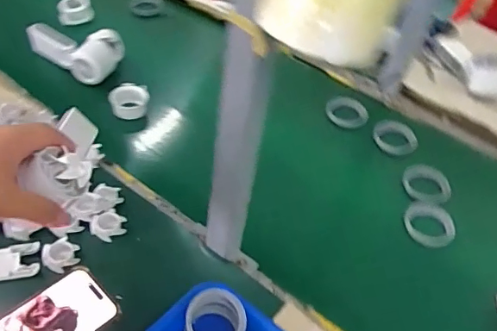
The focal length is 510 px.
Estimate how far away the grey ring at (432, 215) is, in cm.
65.0
